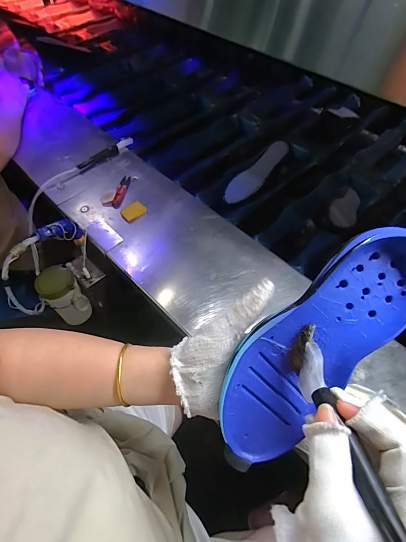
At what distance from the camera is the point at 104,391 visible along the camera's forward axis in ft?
1.01

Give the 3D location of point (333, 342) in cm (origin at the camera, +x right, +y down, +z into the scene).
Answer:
(11.2, 6.1, 27.2)

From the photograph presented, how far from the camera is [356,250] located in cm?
25.5

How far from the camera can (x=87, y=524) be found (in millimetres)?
193

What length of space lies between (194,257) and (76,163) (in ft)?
1.38

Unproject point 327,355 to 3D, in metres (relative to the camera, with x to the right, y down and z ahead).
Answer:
(0.108, 0.073, 0.274)

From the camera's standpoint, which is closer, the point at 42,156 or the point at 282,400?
the point at 282,400

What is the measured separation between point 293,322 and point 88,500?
0.648 feet

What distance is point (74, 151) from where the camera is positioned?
33.00 inches

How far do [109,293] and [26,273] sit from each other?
674 mm

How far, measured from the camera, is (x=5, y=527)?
0.500ft

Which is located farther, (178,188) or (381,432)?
(178,188)

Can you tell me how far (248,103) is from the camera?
42.47 inches

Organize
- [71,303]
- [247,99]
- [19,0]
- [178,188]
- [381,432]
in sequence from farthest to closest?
[19,0] > [247,99] > [178,188] > [71,303] > [381,432]

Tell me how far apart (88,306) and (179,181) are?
38.8 cm

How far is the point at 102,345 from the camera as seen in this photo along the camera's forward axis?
1.081 ft

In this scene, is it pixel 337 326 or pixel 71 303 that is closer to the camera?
pixel 337 326

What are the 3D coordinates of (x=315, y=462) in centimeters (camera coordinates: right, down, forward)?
(6.9, 11.7, 19.5)

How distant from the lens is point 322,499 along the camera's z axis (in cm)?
18.2

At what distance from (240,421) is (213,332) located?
0.271 feet

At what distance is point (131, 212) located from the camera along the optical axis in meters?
0.69

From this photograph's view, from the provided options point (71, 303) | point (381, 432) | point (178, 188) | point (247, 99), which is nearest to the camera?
point (381, 432)

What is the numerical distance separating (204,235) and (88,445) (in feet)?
1.59
